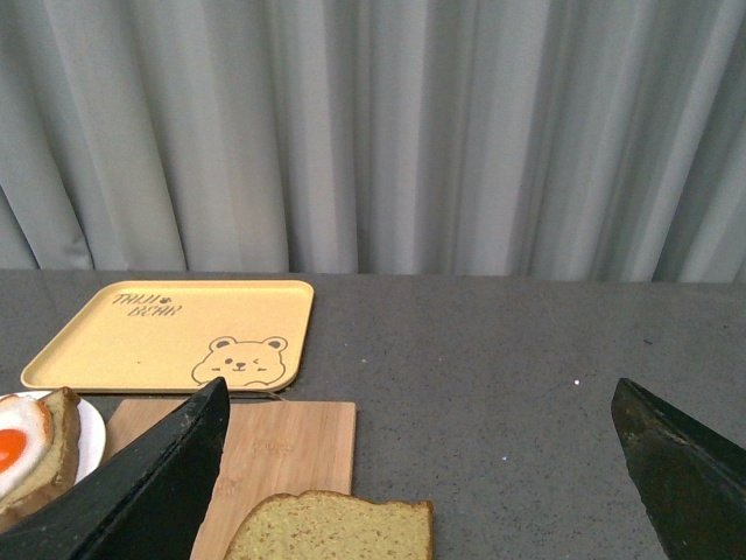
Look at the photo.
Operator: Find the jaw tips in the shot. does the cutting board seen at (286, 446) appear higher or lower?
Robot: Lower.
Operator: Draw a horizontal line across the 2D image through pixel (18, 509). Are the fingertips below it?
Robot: No.
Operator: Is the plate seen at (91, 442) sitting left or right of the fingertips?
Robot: Left.
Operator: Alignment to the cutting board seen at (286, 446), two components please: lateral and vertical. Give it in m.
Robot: 0.088 m left, then 0.266 m down.
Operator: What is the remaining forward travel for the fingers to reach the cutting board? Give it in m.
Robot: 0.214 m.
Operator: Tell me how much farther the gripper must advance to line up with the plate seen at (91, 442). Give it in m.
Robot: 0.205 m.
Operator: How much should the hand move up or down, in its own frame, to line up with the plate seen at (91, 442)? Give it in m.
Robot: 0.254 m down.
